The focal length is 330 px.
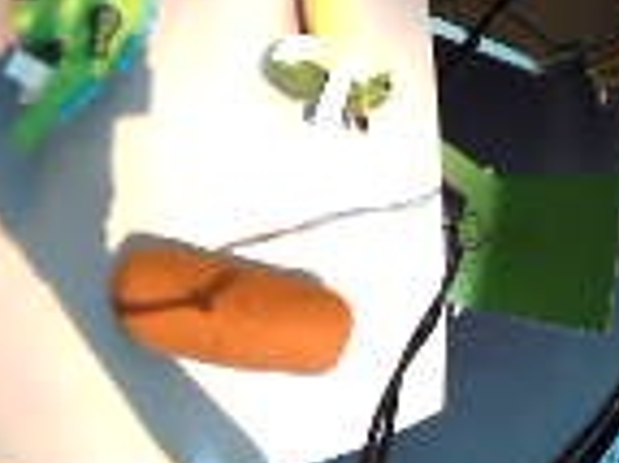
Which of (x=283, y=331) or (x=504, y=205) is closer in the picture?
(x=283, y=331)

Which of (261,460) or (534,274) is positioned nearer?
(261,460)

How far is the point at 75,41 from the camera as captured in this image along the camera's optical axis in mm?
193

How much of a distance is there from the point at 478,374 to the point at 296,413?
1.586 metres

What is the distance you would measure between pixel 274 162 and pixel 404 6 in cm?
29.9

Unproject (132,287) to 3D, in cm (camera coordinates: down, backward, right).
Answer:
(4.2, -22.1, -12.7)

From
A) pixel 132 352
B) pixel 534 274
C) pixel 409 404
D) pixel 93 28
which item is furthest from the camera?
pixel 534 274

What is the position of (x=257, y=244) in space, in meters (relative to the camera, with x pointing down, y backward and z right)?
(0.013, -0.313, -0.050)

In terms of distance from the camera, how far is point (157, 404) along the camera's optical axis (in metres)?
0.276

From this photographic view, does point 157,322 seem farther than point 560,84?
No

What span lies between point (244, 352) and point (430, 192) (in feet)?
0.971

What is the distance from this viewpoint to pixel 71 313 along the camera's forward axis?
24.4cm

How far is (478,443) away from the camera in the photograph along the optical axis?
5.020 ft

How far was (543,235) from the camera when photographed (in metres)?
0.721

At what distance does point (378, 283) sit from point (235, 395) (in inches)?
7.71

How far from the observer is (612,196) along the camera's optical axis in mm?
585

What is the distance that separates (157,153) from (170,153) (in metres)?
0.011

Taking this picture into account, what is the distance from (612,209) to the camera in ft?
1.903

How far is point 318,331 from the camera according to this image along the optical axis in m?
0.273

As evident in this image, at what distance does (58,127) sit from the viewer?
23.1cm

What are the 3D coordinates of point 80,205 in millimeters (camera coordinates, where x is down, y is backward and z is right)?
(-16, -245, -193)

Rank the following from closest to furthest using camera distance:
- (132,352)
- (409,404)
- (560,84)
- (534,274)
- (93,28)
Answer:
(93,28), (132,352), (409,404), (534,274), (560,84)

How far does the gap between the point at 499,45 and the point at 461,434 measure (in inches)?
90.11
